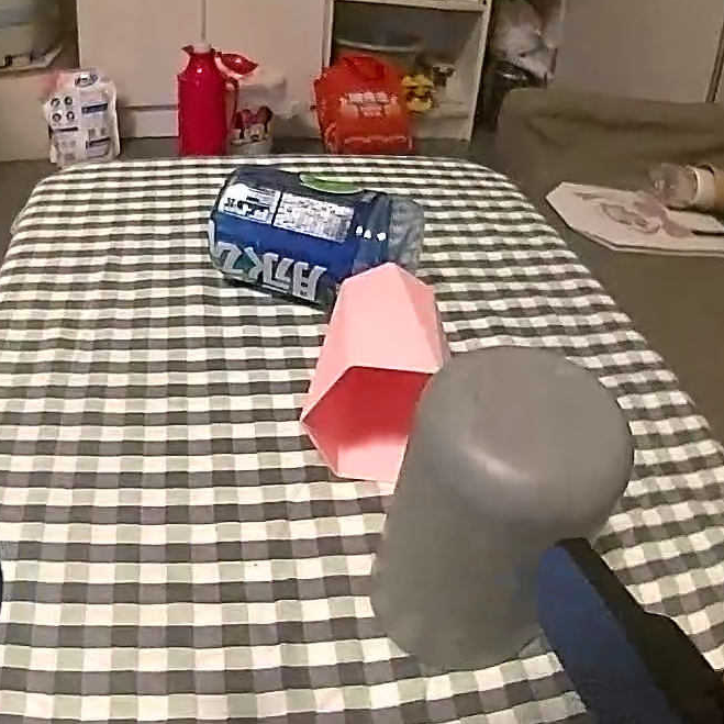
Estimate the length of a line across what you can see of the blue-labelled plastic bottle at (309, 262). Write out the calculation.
True span ≈ 6.6 cm
Opposite edges: (300, 304), (326, 188)
Span in the image = √((326 − 300)² + (304 − 188)²) = 119 px
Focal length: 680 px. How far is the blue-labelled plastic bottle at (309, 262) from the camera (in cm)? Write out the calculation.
Distance from the camera = focal length × true span ÷ span in the image = 680 × 6.6 ÷ 119 = 37.7 cm
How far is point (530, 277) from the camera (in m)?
0.425
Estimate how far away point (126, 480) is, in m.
0.286
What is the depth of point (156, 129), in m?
1.894
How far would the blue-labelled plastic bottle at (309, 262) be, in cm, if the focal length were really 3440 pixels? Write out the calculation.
Distance from the camera = focal length × true span ÷ span in the image = 3440 × 6.6 ÷ 119 = 190.8 cm
